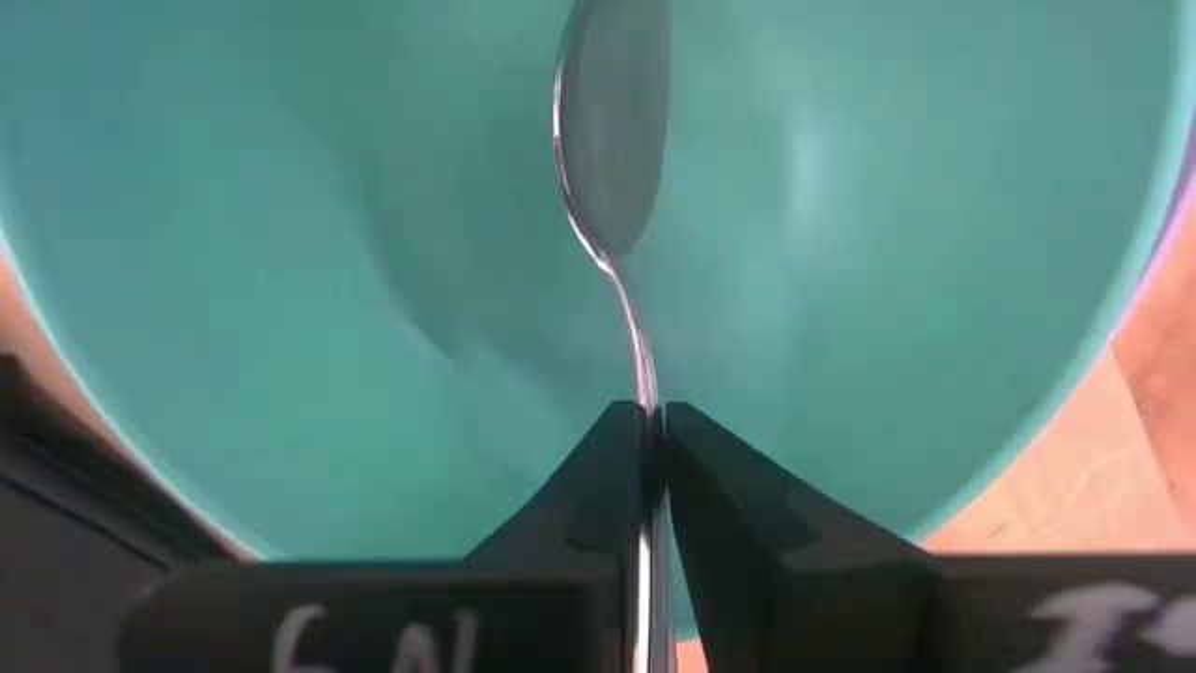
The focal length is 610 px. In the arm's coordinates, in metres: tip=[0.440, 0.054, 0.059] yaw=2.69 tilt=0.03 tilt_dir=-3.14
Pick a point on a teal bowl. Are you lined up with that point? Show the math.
Teal bowl: pixel (318, 292)
Where the gripper would land: (632, 339)
Error right in the picture ≈ -0.074 m
Error up in the picture ≈ 0.017 m
Picture right, in the arm's axes = (cos(yaw), sin(yaw)) = (cos(2.69), sin(2.69)) = (-0.900, 0.436)
Picture up, in the arm's axes = (-sin(yaw), cos(yaw)) = (-0.436, -0.900)
Move = error right × picture right + error up × picture up = -0.074 × (-0.900, 0.436) + 0.017 × (-0.436, -0.900) = (0.059, -0.048) m
New position = tip + move = (0.440, 0.054) + (0.059, -0.048) = (0.499, 0.006) m
Distance to move = √(0.059² + (-0.048)²) = 0.076 m
Lined up (within 0.02 m)? 0.076 ≥ 0.02, so no
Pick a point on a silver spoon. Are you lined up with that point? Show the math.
Silver spoon: pixel (612, 66)
Where the gripper would land: (632, 339)
Error right in the picture ≈ -0.006 m
Error up in the picture ≈ 0.066 m
Picture right, in the arm's axes = (cos(yaw), sin(yaw)) = (cos(2.69), sin(2.69)) = (-0.900, 0.436)
Picture up, in the arm's axes = (-sin(yaw), cos(yaw)) = (-0.436, -0.900)
Move = error right × picture right + error up × picture up = -0.006 × (-0.900, 0.436) + 0.066 × (-0.436, -0.900) = (-0.023, -0.062) m
New position = tip + move = (0.440, 0.054) + (-0.023, -0.062) = (0.417, -0.008) m
Distance to move = √((-0.023)² + (-0.062)²) = 0.066 m
Lined up (within 0.02 m)? 0.066 ≥ 0.02, so no
